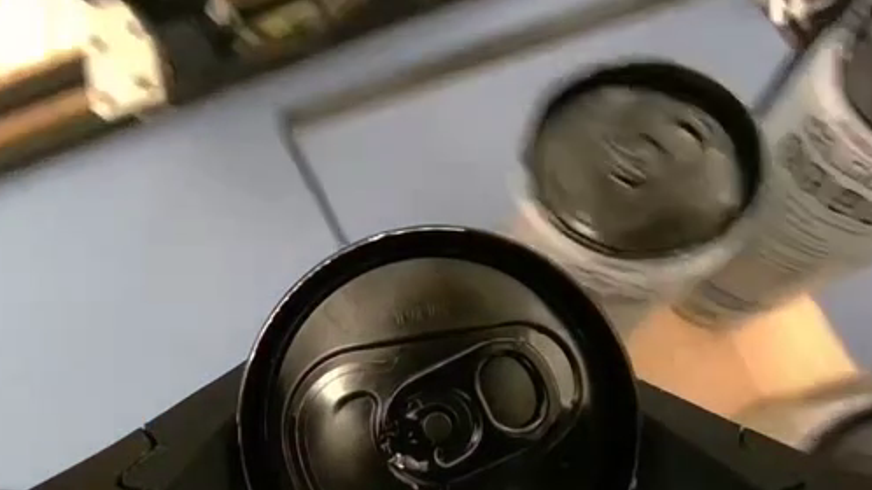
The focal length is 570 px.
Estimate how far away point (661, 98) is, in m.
0.136
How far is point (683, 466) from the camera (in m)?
0.071
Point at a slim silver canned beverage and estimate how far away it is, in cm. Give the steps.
Location: (643, 149)
Edge pixels: (552, 99), (728, 260)
Size in the image = sqrt((728 - 552)^2 + (260 - 99)^2) = 239 px
Actual size ≈ 5.5 cm
Distance = focal length * actual size / size in the image = 570 * 5.5 / 239 = 13.1 cm
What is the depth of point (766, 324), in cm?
25.9
